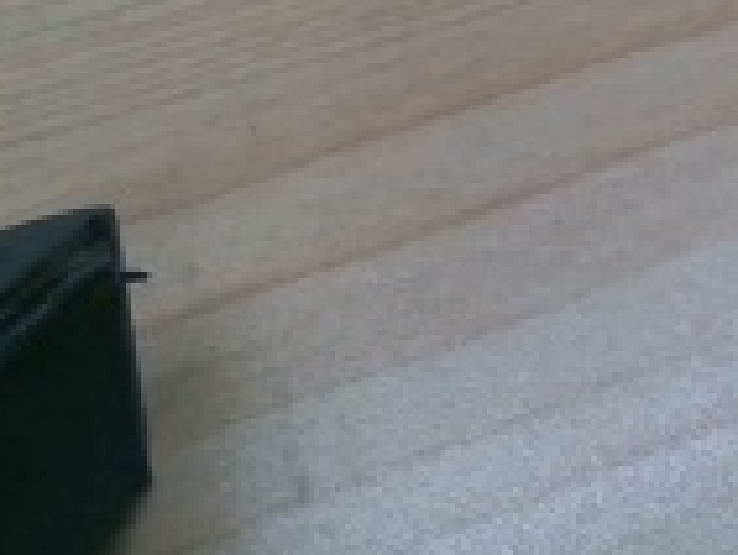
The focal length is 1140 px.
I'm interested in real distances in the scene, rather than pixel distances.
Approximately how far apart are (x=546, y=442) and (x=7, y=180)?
2.23 inches

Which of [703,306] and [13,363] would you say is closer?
[13,363]

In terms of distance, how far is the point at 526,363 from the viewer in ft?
0.322

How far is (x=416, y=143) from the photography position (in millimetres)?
108

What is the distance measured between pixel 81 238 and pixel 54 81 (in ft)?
0.130

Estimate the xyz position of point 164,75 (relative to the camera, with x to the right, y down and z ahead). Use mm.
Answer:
(-19, -20, 115)

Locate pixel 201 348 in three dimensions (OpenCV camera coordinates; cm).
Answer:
(-1.4, 0.6, 10.4)

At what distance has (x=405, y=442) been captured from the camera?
3.83 inches

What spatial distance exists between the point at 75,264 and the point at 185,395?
24 mm

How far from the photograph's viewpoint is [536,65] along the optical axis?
4.28 inches

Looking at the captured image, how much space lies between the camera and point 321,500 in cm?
9.7

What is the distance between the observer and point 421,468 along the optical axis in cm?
9.6

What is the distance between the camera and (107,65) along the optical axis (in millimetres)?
117

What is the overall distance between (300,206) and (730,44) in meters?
0.044

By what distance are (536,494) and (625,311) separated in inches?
0.69

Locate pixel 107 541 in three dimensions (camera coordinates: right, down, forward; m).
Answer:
(-0.019, 0.020, 0.092)

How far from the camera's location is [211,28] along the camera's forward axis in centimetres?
11.7

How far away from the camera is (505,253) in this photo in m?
0.102
